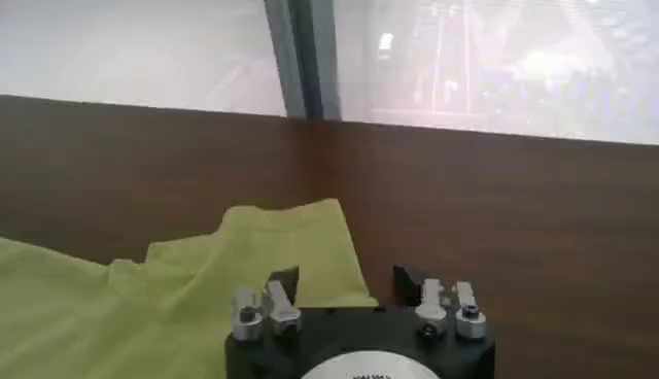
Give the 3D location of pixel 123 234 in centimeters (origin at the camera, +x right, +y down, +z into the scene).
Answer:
(-17.7, 3.4, 28.2)

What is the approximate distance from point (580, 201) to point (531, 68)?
0.172 meters

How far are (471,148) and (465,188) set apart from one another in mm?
54

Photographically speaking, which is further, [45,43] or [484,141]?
[45,43]

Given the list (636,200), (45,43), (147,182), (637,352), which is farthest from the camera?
(45,43)

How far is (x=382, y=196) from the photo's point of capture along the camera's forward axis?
0.935 ft

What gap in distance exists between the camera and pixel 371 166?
12.32 inches

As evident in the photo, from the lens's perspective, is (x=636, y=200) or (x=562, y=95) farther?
(x=562, y=95)

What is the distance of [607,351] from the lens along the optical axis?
181mm

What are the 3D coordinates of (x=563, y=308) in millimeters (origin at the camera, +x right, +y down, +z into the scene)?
(140, 69, 200)

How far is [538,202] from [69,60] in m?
0.707

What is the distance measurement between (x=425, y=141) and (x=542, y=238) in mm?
137

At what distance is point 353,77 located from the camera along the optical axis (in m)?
0.409

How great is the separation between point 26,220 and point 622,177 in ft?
1.703

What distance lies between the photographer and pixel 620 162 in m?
0.277

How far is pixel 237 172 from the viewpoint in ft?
1.076

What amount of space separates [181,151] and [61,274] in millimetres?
162

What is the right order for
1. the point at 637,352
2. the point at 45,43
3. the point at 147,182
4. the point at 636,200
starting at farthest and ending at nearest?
the point at 45,43
the point at 147,182
the point at 636,200
the point at 637,352

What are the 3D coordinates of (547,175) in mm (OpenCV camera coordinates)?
(179, -16, 276)

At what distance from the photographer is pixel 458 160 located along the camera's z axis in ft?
0.997

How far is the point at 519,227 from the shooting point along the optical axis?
0.804ft

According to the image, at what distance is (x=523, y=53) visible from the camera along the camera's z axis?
347 mm

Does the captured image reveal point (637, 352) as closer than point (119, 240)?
Yes
